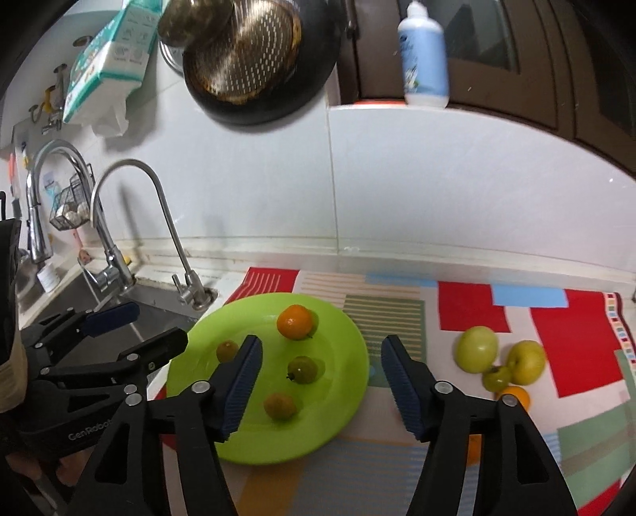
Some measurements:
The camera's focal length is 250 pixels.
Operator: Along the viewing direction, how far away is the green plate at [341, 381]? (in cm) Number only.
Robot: 21.4
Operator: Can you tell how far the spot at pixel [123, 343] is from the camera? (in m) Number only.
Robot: 0.311
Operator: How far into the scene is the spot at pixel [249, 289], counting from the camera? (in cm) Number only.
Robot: 35.6
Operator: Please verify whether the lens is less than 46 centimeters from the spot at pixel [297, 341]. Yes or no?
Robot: Yes.
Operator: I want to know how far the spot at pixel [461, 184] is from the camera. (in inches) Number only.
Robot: 10.3
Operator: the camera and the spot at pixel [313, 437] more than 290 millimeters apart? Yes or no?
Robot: No.
